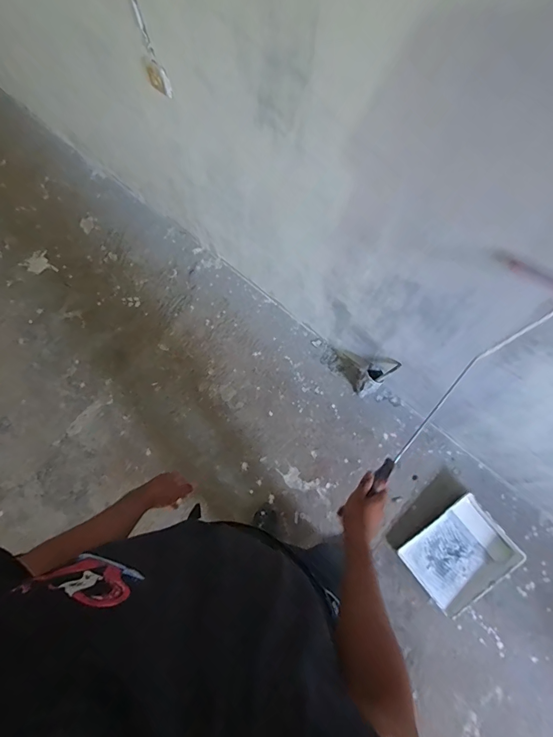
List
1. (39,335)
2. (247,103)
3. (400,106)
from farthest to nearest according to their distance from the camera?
(39,335) → (247,103) → (400,106)

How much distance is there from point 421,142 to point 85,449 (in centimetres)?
151.6

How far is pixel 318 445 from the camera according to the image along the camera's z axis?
1.55m

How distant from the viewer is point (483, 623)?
1357 mm

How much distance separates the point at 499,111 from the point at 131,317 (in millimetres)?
1493

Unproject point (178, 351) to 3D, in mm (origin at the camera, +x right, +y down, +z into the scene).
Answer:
(-417, -73, 1676)

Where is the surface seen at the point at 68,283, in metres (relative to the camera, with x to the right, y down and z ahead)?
(-0.937, -0.382, 1.776)

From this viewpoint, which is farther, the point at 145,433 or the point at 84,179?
the point at 84,179

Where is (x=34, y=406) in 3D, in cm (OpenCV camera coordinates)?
(-99.2, 15.4, 162.0)

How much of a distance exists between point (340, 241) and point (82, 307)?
1236 millimetres

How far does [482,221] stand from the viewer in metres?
0.72

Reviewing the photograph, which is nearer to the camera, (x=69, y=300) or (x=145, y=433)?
(x=145, y=433)

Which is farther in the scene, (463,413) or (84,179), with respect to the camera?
(84,179)

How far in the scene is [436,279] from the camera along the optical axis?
0.92m

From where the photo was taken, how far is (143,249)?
1.81 metres

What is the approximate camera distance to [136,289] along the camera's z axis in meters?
1.76

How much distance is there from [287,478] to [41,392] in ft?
3.51

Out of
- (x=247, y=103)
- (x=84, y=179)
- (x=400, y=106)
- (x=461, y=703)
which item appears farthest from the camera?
(x=84, y=179)

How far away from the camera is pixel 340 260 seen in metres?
1.13

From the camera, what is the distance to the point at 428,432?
1562mm

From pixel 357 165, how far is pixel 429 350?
0.58 metres

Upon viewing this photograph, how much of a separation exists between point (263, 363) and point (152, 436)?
0.54m

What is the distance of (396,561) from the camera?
1395 mm
